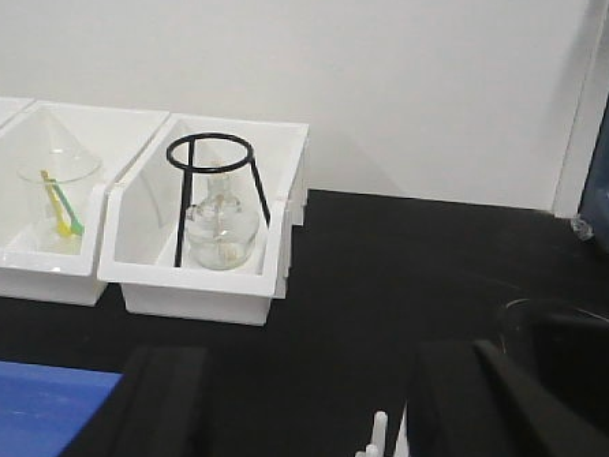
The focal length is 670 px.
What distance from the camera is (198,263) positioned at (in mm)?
658

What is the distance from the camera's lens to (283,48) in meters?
0.749

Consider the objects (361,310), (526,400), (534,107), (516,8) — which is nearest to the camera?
(526,400)

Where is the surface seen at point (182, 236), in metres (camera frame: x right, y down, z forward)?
(-0.111, 0.008, 0.617)

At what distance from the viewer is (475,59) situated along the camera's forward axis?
724 millimetres

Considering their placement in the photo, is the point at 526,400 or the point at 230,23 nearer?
the point at 526,400

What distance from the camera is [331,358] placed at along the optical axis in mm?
577

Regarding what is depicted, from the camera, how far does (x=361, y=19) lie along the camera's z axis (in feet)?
2.364

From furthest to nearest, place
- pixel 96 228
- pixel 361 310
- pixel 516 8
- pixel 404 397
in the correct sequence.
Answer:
pixel 516 8 > pixel 361 310 > pixel 96 228 > pixel 404 397

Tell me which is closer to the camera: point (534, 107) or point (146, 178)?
point (146, 178)

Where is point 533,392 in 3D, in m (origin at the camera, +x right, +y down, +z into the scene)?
(0.032, 0.023, 0.094)

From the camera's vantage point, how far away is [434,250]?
723mm

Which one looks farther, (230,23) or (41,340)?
(230,23)

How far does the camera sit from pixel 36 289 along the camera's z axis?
2.042 ft

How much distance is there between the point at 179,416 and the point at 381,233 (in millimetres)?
665

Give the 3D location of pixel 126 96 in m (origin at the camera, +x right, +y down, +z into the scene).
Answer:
(-0.212, -0.158, 0.807)

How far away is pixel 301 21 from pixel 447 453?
69.1 cm

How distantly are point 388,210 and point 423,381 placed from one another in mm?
695

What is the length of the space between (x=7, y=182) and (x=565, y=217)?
608 millimetres

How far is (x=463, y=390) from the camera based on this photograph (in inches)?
3.86

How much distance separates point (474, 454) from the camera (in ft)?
0.281

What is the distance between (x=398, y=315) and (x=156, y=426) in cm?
55.1

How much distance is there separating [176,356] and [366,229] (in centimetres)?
65.2
